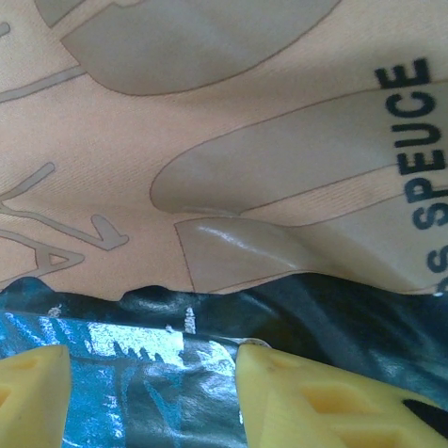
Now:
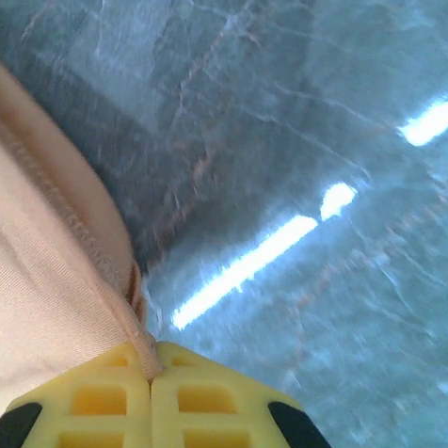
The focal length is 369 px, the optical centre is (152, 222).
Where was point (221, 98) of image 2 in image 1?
out of view
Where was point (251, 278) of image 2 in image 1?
out of view
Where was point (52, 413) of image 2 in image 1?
on the gripper
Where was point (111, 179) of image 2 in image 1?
out of view
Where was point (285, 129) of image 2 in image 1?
out of view
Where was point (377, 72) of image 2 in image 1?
out of view
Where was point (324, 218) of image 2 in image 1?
out of view
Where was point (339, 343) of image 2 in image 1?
out of view
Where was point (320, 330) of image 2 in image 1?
out of view
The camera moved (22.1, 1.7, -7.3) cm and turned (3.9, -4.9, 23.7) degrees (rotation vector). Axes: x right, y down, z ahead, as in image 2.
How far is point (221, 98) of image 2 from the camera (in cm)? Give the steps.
In image 1: out of view, so can't triangulate
Depth ≈ 8.9 cm
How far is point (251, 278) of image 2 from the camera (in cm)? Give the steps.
In image 1: out of view, so can't triangulate
Depth ≈ 11.2 cm
